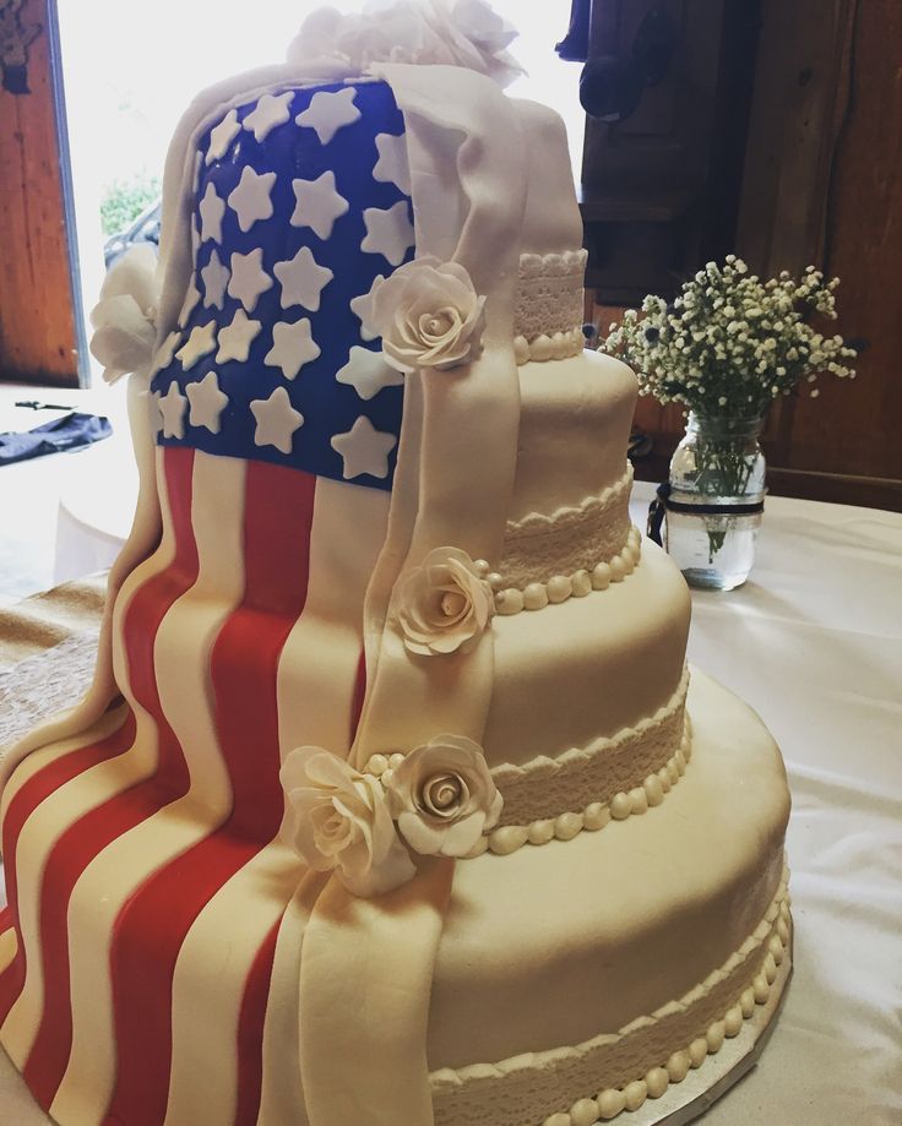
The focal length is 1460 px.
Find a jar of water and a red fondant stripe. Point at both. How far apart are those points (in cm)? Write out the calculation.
Jar of water: pixel (716, 500), depth ≈ 147.3 cm
Red fondant stripe: pixel (118, 806), depth ≈ 85.3 cm
Gap in the image plane ≈ 50.6 cm
Depth gap = 147.3 - 85.3 = 62.0 cm
Total distance = sqrt(gap in the image plane^2 + depth gap^2) = sqrt(50.6^2 + 62.0^2) = 80.0 cm
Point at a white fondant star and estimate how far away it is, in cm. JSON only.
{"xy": [318, 204], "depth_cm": 78.7}
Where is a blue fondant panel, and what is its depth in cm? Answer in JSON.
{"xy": [336, 294], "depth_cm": 78.7}
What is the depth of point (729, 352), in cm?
139.5
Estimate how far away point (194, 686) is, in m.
0.82
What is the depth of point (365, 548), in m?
0.78
